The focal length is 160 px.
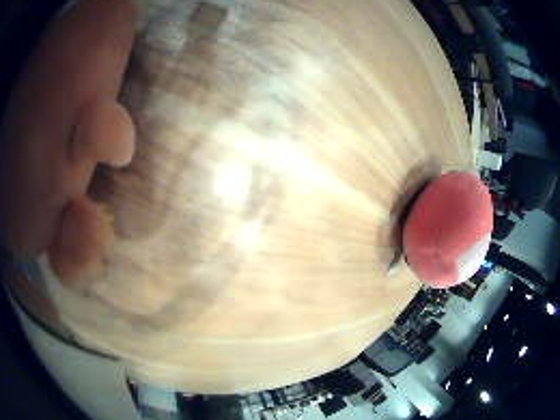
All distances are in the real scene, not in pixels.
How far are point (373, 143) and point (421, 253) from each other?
9.9 centimetres

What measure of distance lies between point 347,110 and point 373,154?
36mm

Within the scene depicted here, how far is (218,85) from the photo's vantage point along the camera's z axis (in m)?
0.06

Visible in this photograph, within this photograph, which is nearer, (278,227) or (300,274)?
(278,227)

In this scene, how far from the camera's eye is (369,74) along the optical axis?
7.3 centimetres

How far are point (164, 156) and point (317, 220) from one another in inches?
3.56

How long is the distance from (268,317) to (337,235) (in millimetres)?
90

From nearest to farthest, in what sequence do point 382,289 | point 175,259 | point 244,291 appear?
point 175,259
point 244,291
point 382,289

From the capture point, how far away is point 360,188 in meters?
0.10

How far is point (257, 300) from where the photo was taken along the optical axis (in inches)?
4.41

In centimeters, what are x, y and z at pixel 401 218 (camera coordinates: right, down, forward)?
(12.3, 1.2, 14.0)

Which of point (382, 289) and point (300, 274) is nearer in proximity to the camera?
point (300, 274)

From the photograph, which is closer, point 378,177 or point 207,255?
point 207,255

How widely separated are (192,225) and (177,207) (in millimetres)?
11

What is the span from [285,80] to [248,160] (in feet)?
0.14

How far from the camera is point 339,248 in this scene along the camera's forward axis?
0.12m

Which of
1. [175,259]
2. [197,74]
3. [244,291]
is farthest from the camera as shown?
[244,291]

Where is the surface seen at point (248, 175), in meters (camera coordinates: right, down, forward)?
(-0.015, -0.016, 0.076)

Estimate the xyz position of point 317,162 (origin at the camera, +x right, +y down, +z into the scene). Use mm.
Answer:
(21, -26, 85)

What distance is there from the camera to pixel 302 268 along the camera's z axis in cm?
11.3

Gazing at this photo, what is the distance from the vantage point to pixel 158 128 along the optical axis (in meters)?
0.05

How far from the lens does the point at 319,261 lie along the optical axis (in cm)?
11.6

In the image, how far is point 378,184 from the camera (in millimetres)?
108
